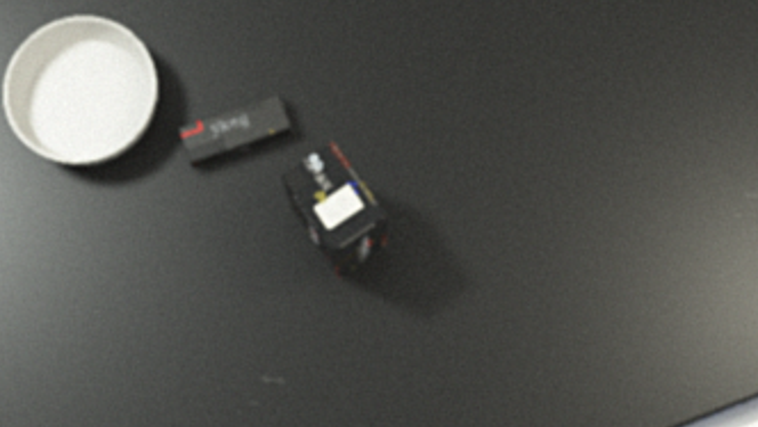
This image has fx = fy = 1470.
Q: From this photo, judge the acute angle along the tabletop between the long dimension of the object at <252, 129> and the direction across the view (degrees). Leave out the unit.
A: 20
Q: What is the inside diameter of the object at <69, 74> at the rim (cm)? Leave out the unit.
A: 8
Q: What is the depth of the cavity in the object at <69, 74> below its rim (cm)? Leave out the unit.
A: 2
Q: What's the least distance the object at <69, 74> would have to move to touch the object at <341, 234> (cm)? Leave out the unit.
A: 9
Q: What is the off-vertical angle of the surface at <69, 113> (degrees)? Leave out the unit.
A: 90
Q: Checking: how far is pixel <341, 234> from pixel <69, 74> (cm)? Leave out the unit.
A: 20
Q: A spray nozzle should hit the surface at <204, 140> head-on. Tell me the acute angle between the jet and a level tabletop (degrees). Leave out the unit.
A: 90
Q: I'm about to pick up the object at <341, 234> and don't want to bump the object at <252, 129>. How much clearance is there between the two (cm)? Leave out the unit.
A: 4
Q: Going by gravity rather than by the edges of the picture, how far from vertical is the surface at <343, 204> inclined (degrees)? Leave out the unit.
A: 90
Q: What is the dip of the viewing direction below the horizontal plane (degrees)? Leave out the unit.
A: 78
